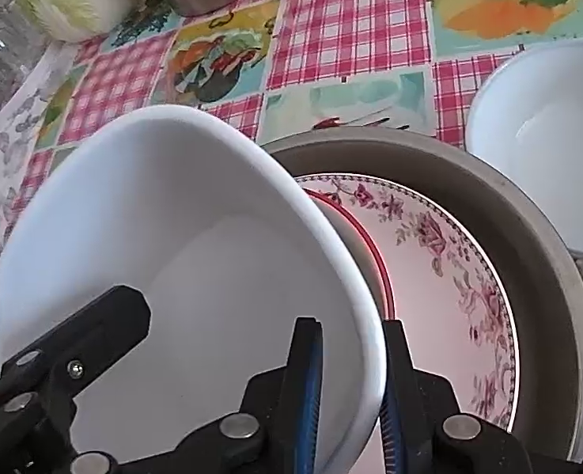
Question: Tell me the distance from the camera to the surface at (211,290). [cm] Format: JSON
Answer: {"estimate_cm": 15.6}

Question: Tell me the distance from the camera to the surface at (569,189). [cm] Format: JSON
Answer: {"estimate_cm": 20.1}

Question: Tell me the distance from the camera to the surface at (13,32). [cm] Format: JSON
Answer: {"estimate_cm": 52.4}

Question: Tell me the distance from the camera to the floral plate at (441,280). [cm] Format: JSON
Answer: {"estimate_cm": 19.8}

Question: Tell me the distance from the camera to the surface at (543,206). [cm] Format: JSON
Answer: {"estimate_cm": 20.2}

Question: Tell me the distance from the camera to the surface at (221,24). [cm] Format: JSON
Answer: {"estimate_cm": 41.9}

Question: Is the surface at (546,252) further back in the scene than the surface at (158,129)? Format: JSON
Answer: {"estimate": true}

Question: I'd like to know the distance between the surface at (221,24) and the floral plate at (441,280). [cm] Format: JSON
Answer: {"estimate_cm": 33.5}

